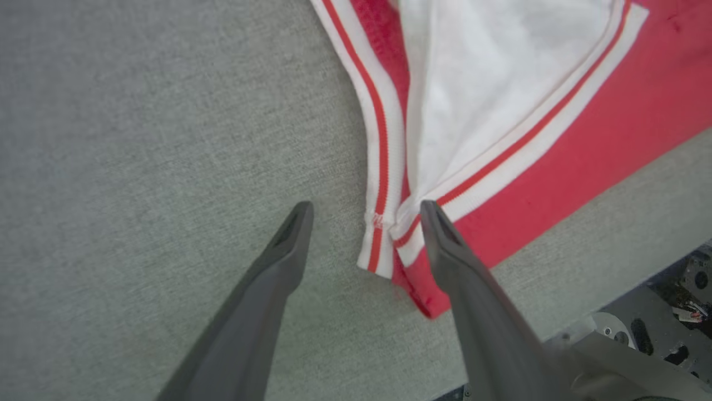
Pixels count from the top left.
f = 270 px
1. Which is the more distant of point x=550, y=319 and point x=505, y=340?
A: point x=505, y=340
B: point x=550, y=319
B
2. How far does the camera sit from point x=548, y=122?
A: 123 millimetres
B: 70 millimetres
A
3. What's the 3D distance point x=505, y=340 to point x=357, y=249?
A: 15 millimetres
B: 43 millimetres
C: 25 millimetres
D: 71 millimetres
D
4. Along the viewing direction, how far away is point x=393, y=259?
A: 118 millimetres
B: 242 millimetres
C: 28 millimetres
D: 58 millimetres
A
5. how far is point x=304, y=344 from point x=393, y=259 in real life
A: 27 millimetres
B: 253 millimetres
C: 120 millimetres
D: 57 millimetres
D
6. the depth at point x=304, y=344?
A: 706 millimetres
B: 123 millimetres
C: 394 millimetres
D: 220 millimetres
B
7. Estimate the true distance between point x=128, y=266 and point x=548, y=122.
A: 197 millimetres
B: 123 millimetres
A
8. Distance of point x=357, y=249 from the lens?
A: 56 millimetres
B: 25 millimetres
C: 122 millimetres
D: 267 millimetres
C
